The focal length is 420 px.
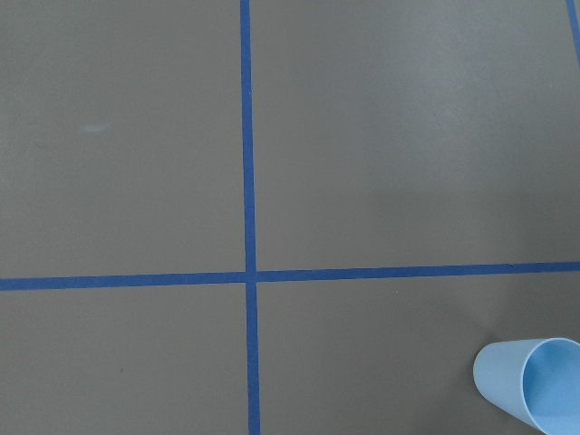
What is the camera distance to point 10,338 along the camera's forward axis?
1.170ft

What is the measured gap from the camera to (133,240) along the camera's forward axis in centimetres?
38.6

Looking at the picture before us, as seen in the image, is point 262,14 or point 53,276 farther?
point 262,14

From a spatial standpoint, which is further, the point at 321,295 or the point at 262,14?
the point at 262,14

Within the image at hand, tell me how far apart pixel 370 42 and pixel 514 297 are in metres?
0.311

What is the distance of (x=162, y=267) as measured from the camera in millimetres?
385

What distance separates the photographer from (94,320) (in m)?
0.369

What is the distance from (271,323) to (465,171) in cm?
25.9

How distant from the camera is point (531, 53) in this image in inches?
19.35

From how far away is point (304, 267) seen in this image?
15.94 inches

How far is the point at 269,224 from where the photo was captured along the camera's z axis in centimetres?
40.8

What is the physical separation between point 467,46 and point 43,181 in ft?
1.533

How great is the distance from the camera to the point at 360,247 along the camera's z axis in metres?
0.417

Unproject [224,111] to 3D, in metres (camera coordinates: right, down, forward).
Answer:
(-0.066, -0.109, 0.422)

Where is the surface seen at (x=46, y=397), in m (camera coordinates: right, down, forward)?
(-0.205, 0.150, 0.352)

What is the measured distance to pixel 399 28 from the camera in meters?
0.471

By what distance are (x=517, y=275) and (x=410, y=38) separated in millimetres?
282

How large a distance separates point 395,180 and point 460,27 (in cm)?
20.7

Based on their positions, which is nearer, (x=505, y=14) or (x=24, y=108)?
(x=24, y=108)

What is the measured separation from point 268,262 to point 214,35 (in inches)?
9.50

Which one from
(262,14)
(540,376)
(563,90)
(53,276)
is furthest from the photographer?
(563,90)

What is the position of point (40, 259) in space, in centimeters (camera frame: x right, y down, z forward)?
(-22.1, 3.6, 37.1)

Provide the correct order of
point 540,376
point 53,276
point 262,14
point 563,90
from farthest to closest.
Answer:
point 563,90
point 262,14
point 540,376
point 53,276
